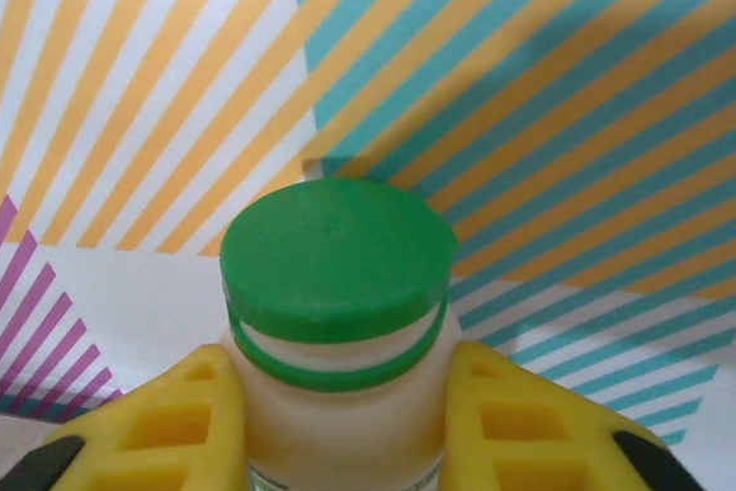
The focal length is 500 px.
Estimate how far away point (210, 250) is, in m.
0.11
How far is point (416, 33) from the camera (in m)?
0.07
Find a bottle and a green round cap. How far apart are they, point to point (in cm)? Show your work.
Bottle: at (339, 338), depth ≈ 6.5 cm
Green round cap: at (331, 260), depth ≈ 7.1 cm
Gap in the image plane ≈ 0.9 cm
Depth gap = 7.1 - 6.5 = 0.6 cm
Distance = sqrt(gap in the image plane^2 + depth gap^2) = sqrt(0.9^2 + 0.6^2) = 1.1 cm
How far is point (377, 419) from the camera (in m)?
0.07
